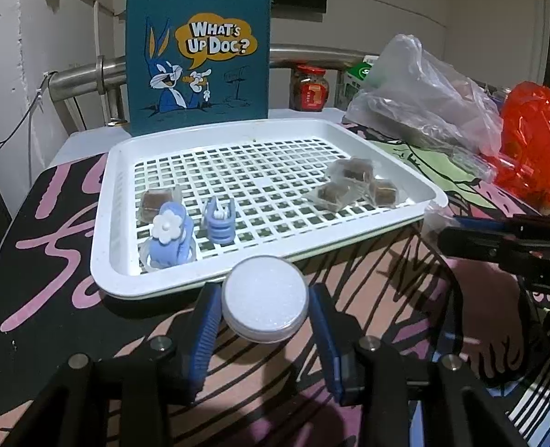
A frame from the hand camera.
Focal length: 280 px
How far back from the lens is the spot at (x=428, y=60)? Use millimeters. Leave out the unit.
392
In this picture, how far from the camera is the spot at (x=171, y=40)? Use millimeters. Leave out the unit.
379
How far off is the spot at (x=407, y=41) from the spot at (x=322, y=428)? Use millimeters. Leave out the unit.
531
What distance is the spot at (x=367, y=120) from the camera at? Use millimeters. Leave out the unit.
494
The spot at (x=430, y=280) vs the spot at (x=407, y=41): is the first one farther from the camera?
no
Which of the spot at (x=322, y=428) and the spot at (x=162, y=14) is at the greater distance from the camera?
spot at (x=162, y=14)
Could you work out the distance between the spot at (x=171, y=40) and the spot at (x=428, y=60)? Use millimeters. Leave out the unit.
452
